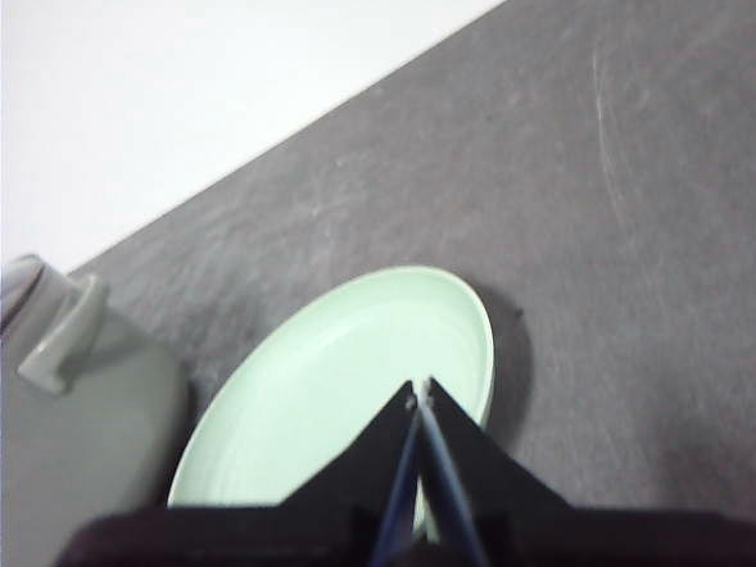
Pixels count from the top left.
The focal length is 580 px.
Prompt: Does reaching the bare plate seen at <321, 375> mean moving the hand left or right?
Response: Left

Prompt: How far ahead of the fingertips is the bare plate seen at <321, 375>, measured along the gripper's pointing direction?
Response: 19.1 cm

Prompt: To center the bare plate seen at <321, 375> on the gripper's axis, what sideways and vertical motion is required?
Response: Left 6.0 cm, down 10.7 cm

